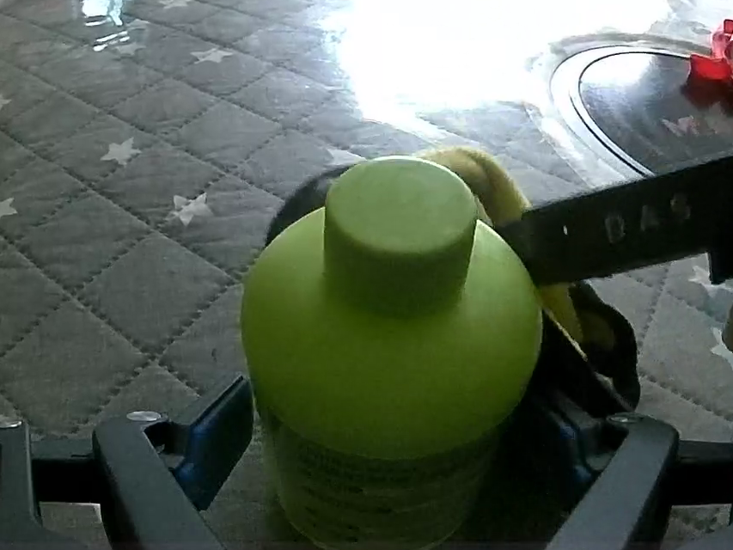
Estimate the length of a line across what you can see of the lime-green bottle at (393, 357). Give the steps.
Real span ≈ 5.6 cm
Edge pixels: (253, 386), (541, 328)
Span in pixels = √((541 − 253)² + (386 − 328)²) = 294 px
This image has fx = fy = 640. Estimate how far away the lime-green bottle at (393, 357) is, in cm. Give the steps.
Depth = focal length × real span / span in pixels = 640 × 5.6 / 294 = 12.2 cm
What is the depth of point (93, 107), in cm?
36.3
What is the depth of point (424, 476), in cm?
11.5
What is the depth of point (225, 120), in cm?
35.7
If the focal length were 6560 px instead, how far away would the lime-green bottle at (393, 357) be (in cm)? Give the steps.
Depth = focal length × real span / span in pixels = 6560 × 5.6 / 294 = 125.0 cm
